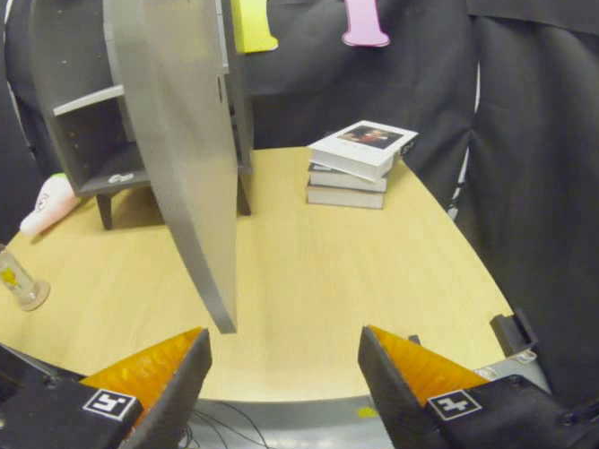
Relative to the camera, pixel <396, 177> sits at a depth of 0.65 m.
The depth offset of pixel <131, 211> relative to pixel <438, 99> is -0.21 m.
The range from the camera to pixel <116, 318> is 0.35 m.
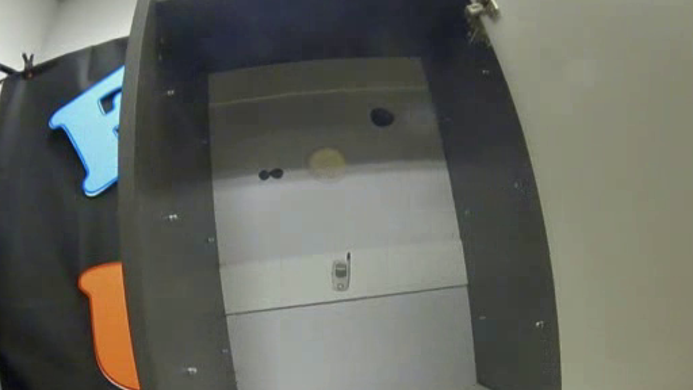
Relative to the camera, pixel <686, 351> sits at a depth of 0.18 m.
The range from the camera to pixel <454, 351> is 0.55 m.
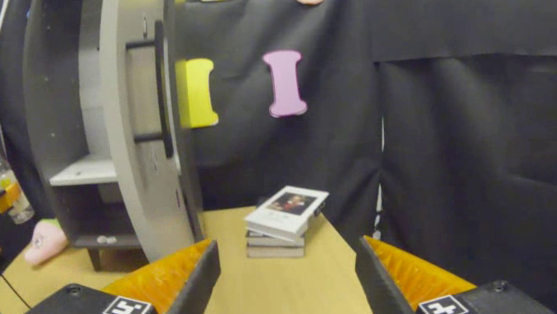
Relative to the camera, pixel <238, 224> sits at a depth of 0.83 m.
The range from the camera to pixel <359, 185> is 1.12 m.
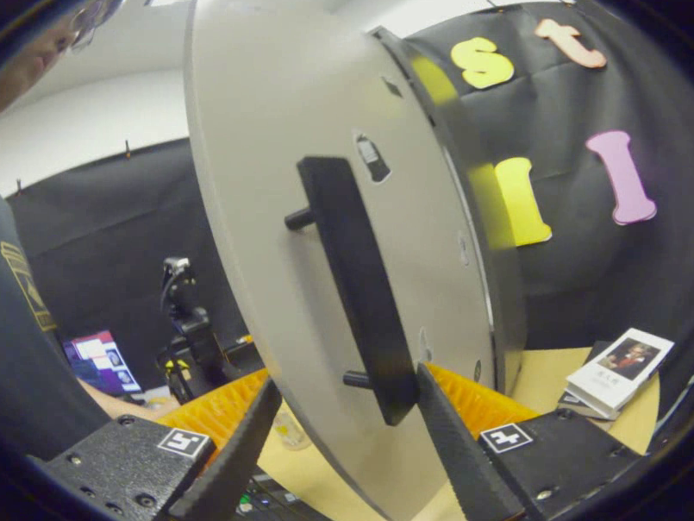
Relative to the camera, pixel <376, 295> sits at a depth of 0.12 m.
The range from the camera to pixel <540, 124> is 0.55 m.
